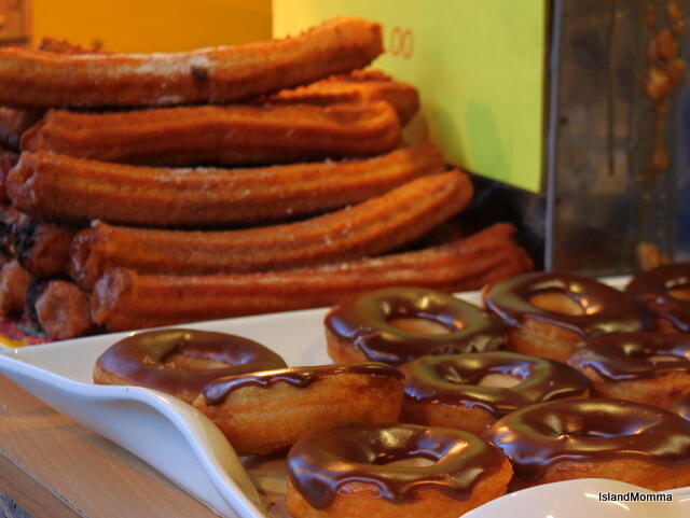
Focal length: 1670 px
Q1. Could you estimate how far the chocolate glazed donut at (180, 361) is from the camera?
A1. 77.6 centimetres.

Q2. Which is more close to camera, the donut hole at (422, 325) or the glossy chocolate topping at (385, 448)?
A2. The glossy chocolate topping.

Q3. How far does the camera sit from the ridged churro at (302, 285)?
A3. 92.0 centimetres.

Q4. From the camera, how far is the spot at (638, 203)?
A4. 100.5 centimetres.

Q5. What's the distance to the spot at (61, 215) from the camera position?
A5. 90.0 centimetres.

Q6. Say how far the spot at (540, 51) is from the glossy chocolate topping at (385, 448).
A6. 37.4 centimetres.

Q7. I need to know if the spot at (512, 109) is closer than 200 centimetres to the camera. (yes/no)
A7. Yes.

